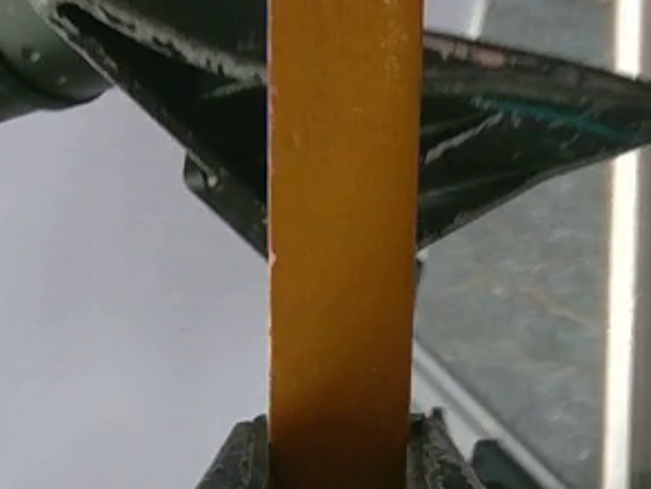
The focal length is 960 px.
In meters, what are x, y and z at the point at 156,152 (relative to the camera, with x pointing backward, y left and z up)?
(-0.711, 0.122, 0.065)

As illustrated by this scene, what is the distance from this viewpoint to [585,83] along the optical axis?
7.29 inches

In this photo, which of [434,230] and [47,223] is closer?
[434,230]

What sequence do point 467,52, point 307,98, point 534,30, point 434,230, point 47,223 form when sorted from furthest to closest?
point 47,223 → point 534,30 → point 434,230 → point 467,52 → point 307,98

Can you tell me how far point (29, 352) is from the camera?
72.5cm

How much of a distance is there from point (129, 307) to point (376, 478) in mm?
643

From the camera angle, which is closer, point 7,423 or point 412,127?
point 412,127

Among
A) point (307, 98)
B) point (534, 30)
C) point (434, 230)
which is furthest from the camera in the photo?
point (534, 30)

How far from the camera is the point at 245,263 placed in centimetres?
77.2

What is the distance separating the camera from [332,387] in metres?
0.120

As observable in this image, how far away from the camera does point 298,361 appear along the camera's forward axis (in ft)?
0.394

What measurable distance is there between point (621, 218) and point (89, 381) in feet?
1.405

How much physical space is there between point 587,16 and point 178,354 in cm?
40.7

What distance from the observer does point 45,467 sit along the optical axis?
2.497ft

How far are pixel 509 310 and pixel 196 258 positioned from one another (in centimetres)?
25.8

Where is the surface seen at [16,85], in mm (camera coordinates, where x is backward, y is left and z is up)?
(-226, 71, 36)

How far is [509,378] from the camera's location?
2.043 ft

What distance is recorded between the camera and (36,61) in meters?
0.219

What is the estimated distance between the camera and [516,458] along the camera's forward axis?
612 mm

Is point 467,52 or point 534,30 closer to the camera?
point 467,52

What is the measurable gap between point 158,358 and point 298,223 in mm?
674

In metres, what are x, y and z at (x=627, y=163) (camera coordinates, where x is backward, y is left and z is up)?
(-0.532, -0.167, 0.044)
